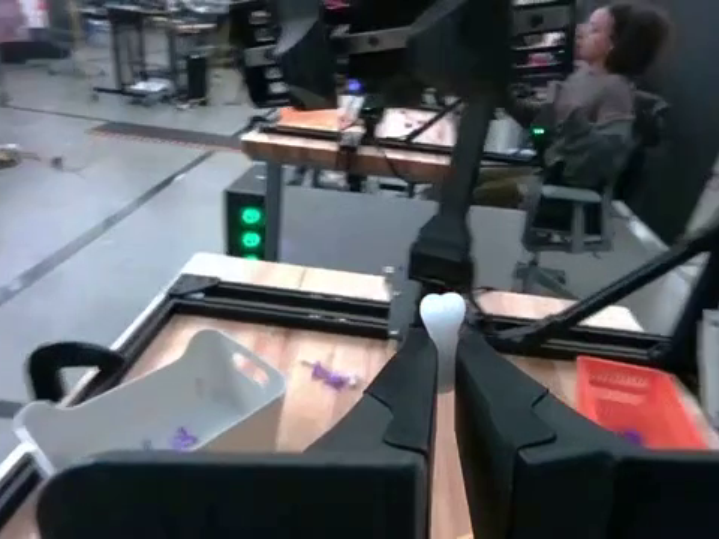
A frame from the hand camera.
> What's the spatial distance between point 643,199 and point 360,351? Report lengths in cm. Round it.
359 cm
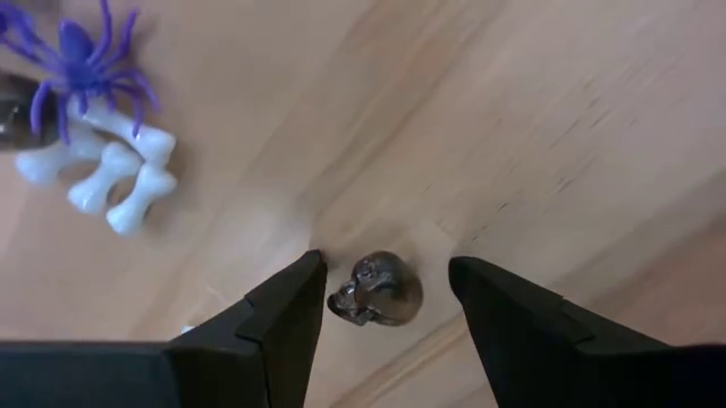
> What's the spatial distance between the bones at 108,170 and point 20,246? Report lengths in cm. Round it.
5 cm
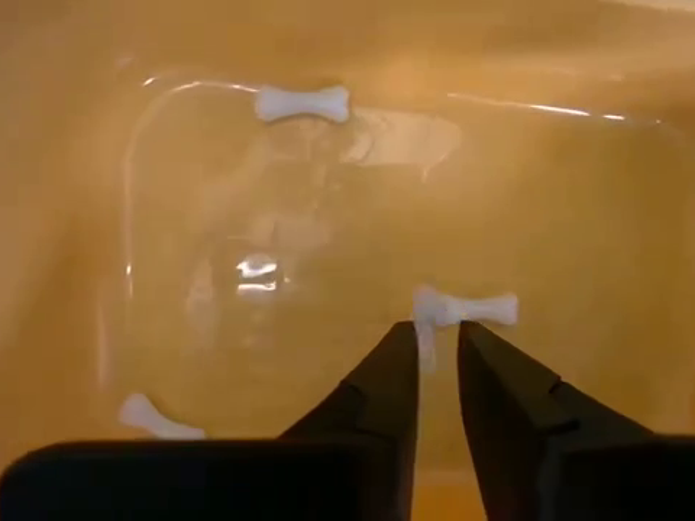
> What's the spatial distance between point 574,267 and the whitish bone trinket at 469,307? Report lengths in cm. Round it.
3 cm
